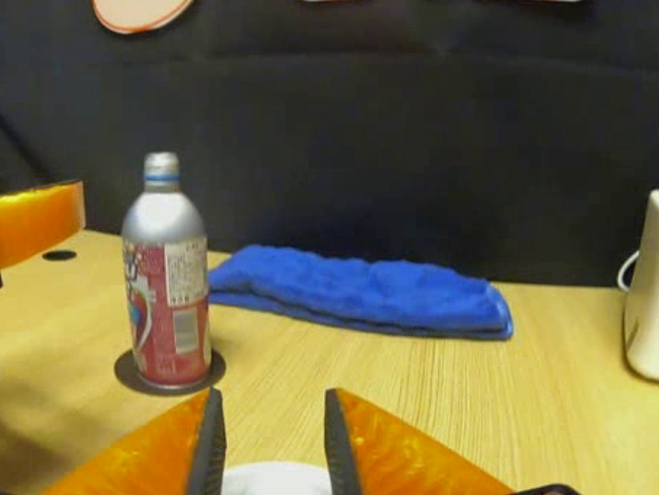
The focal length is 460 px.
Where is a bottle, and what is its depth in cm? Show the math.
Pixel: (166, 275)
Opposite edges: (125, 274), (206, 271)
Span in pixels = √((206 − 125)² + (274 − 271)²) = 81 px
True span ≈ 5.8 cm
Depth = focal length × true span / span in pixels = 460 × 5.8 / 81 = 32.9 cm
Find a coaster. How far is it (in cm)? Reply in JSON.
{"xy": [128, 373], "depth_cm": 35.0}
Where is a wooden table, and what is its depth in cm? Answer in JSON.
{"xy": [568, 415], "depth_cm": 25.5}
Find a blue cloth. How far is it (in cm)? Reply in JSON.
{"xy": [364, 290], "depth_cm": 49.3}
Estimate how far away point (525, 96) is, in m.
0.458
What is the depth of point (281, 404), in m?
0.315
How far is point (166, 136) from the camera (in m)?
0.709
